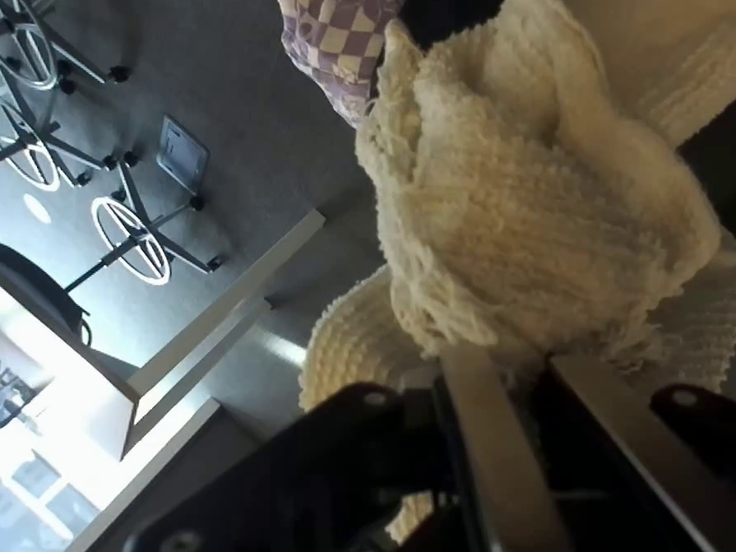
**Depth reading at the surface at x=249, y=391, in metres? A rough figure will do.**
3.6

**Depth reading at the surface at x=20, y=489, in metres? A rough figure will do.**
3.9

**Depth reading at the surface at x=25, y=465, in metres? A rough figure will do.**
3.9

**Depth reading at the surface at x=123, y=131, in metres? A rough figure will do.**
2.7

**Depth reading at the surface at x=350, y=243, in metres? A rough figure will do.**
2.3

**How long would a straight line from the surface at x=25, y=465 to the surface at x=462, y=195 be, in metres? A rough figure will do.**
4.6

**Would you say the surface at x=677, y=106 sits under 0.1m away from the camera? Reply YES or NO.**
NO

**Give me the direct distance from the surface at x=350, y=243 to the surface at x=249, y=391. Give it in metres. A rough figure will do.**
1.7

